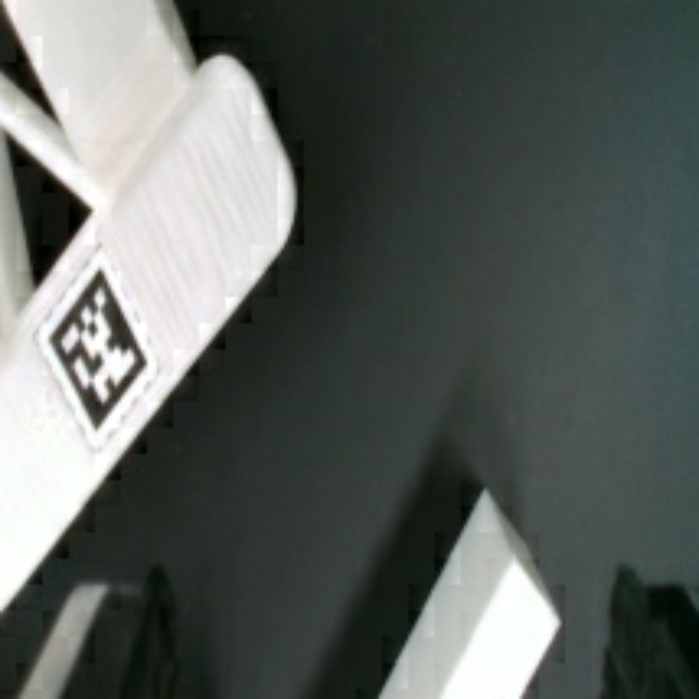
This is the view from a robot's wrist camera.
| the spot at (285, 377) depth value | 17.6 cm |
| d(the spot at (285, 377), the spot at (648, 135)) | 13.0 cm |
| the spot at (648, 135) depth | 17.0 cm |
